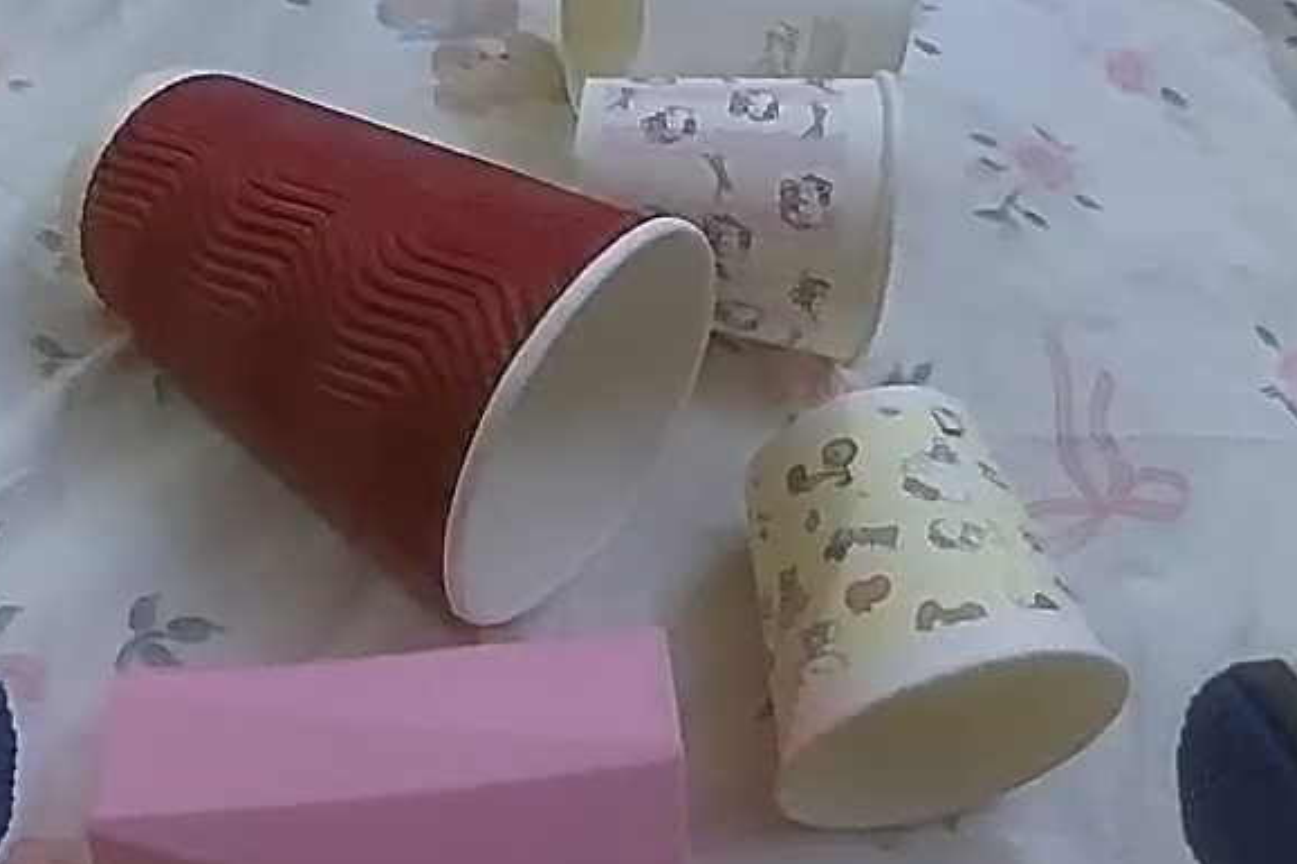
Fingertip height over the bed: 5 in.
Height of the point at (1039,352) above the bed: 0 in.
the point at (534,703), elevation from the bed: 2 in.
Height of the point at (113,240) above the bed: 1 in.
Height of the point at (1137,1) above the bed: 0 in.
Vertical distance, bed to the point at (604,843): 2 in.
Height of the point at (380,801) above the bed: 2 in.
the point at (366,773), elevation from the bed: 2 in.
